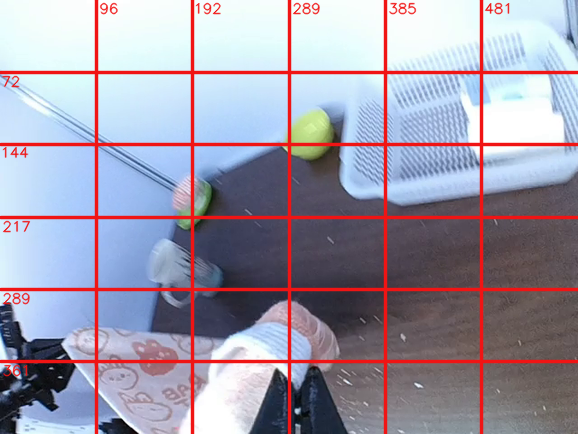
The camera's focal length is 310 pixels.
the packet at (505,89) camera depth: 31.8 centimetres
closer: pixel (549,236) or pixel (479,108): pixel (549,236)
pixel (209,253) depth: 65.7 centimetres
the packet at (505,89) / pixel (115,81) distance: 79.0 centimetres
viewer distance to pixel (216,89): 63.1 centimetres
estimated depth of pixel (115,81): 61.0 centimetres
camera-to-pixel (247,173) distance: 69.5 centimetres
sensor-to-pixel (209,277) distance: 58.6 centimetres
